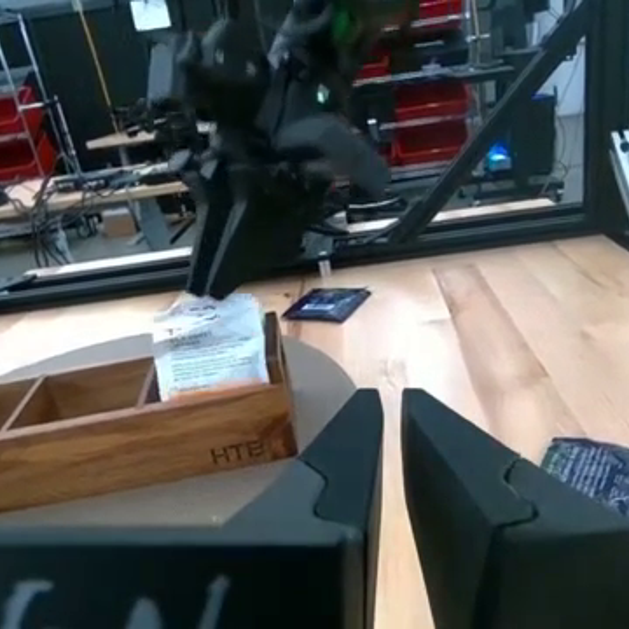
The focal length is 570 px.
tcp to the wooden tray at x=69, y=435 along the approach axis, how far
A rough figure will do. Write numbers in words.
Seventeen centimetres.
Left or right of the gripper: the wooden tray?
Left.
